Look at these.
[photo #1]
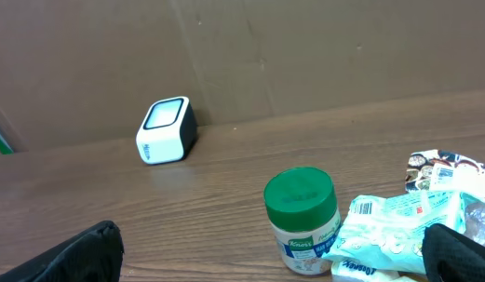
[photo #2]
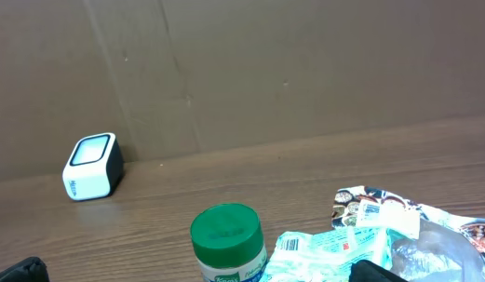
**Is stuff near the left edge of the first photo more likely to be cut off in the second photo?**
yes

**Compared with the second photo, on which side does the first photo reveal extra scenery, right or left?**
left

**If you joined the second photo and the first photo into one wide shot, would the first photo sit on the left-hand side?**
yes

